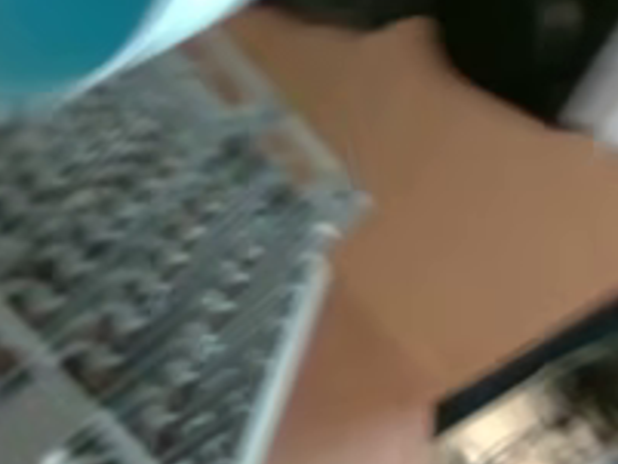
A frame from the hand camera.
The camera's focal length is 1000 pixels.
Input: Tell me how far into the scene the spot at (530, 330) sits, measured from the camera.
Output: It's about 105.4 cm away.
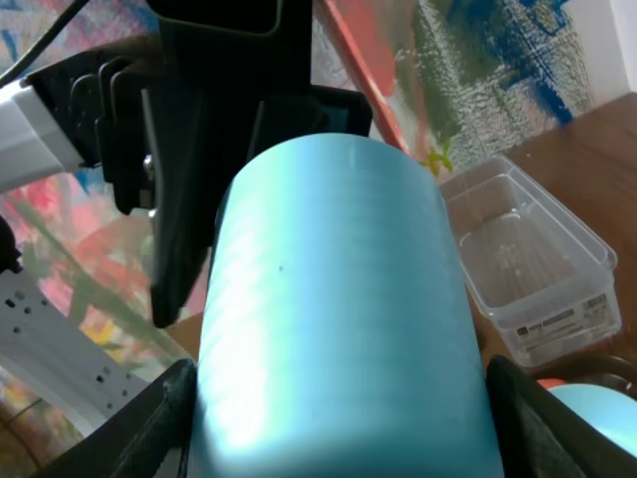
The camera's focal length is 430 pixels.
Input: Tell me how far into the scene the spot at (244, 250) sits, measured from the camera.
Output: It's about 9.6 cm away.
